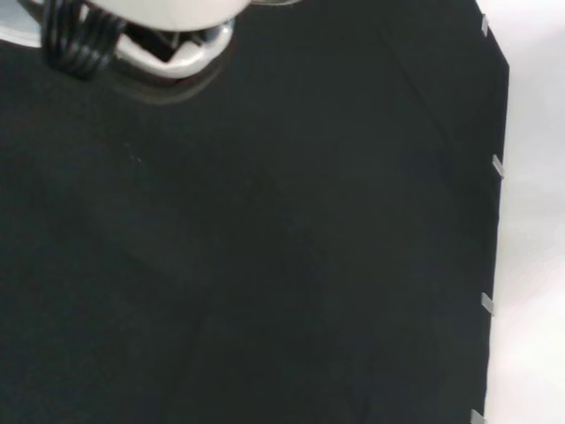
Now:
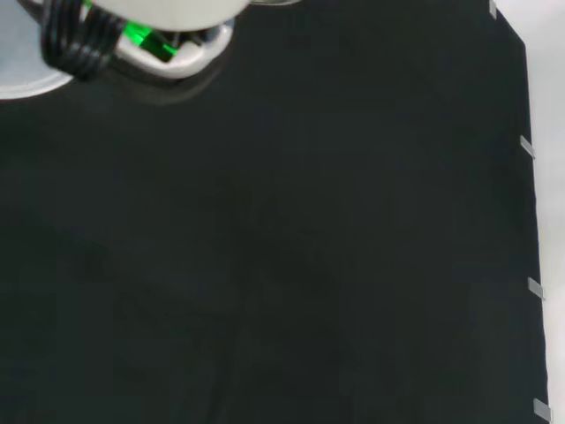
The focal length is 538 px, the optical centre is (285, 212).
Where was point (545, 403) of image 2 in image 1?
[481, 414]
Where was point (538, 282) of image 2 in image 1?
[490, 297]
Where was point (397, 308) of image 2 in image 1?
[360, 307]
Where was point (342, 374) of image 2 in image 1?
[301, 365]
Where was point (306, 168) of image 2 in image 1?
[292, 158]
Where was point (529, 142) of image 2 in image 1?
[500, 162]
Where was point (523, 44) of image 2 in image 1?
[508, 65]
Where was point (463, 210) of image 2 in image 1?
[433, 220]
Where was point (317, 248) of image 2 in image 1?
[292, 239]
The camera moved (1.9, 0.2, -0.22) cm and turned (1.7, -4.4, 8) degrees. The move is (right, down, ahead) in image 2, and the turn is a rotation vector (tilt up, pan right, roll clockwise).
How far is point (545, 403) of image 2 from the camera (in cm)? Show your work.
Same point in image 1: (481, 414)
Lens distortion: small
Corrected for the turn = (481, 414) rotated by (-1.7, 4.4, -8) degrees = (561, 406)
Shift in x = 561 - 545 = 16 px
Pixels from centre = 561 - 285 = 276 px
Depth = (focal length * move right - pixels from centre * move ahead) / shift = (538 * 1.9 - 276 * (-0.22)) / 16 = (1022.2 - (-60.72)) / 16 = 1082.92 / 16 = 67.7 cm
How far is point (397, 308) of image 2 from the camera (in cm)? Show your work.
Same point in image 1: (360, 307)
Lens distortion: small
Corrected for the turn = (360, 307) rotated by (-1.7, 4.4, -8) degrees = (417, 310)
Shift in x = 417 - 397 = 20 px
Pixels from centre = 417 - 285 = 132 px
Depth = (focal length * move right - pixels from centre * move ahead) / shift = (538 * 1.9 - 132 * (-0.22)) / 20 = (1022.2 - (-29.04)) / 20 = 1051.24 / 20 = 52.6 cm
